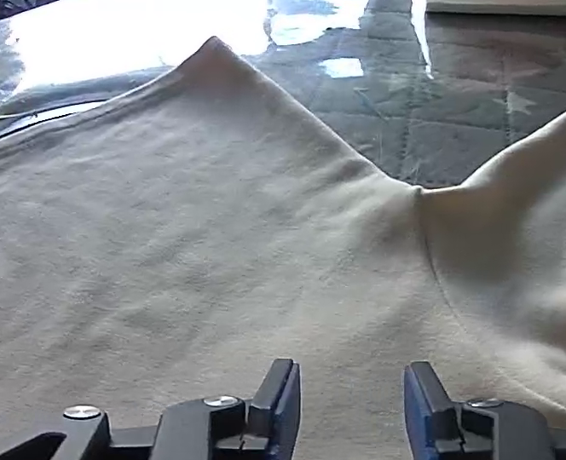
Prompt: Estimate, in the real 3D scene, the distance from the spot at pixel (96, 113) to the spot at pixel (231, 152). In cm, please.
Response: Looks like 9.8 centimeters.

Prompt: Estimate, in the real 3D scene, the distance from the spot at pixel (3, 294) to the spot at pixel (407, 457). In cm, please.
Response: Looks like 17.4 centimeters.

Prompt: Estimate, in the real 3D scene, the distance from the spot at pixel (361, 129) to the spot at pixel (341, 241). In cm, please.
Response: Looks like 9.2 centimeters.

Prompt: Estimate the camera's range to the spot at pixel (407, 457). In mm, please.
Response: Roughly 176 millimeters from the viewpoint.

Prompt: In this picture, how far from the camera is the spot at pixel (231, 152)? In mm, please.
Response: Somewhere near 315 millimeters.

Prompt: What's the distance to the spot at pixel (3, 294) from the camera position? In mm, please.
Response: I'd estimate 248 millimeters.

